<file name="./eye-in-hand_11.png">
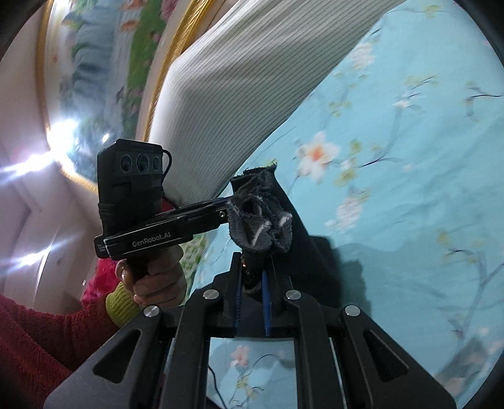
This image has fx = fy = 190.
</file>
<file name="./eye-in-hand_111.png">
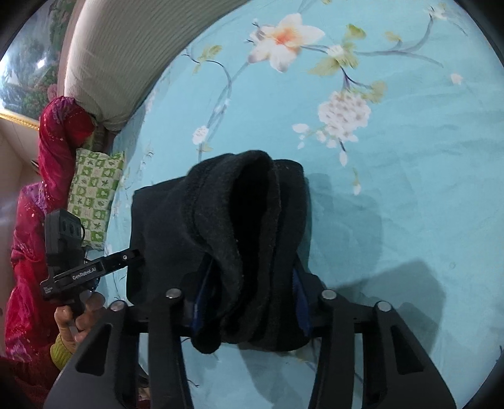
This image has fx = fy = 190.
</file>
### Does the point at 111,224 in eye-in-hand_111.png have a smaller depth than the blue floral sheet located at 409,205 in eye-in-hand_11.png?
No

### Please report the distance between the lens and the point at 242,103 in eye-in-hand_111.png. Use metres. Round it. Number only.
0.22

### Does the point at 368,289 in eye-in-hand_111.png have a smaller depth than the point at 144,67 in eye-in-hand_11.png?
Yes

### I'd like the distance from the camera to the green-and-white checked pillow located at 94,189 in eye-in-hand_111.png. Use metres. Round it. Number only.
0.53

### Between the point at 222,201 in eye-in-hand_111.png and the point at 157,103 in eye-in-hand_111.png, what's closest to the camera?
point at 222,201 in eye-in-hand_111.png

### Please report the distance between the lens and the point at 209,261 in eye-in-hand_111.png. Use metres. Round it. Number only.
0.10

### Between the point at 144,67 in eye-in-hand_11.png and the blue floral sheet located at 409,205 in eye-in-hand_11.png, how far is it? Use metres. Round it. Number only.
1.07

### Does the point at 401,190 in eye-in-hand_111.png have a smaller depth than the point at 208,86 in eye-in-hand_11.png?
Yes

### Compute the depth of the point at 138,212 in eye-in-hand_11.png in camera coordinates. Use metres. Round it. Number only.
0.16

